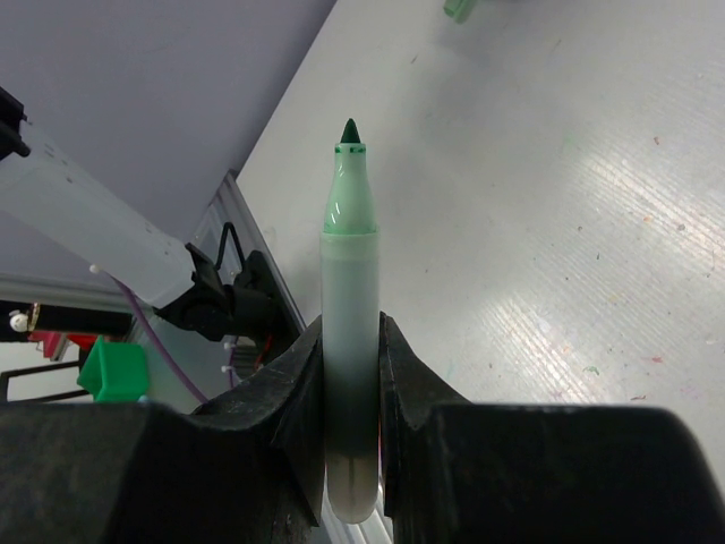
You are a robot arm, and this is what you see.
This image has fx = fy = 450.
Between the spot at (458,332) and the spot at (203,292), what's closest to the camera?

the spot at (458,332)

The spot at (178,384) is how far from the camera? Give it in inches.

29.2 inches

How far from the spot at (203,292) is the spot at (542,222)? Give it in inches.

13.5 inches

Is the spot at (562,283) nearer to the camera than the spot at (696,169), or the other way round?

the spot at (696,169)

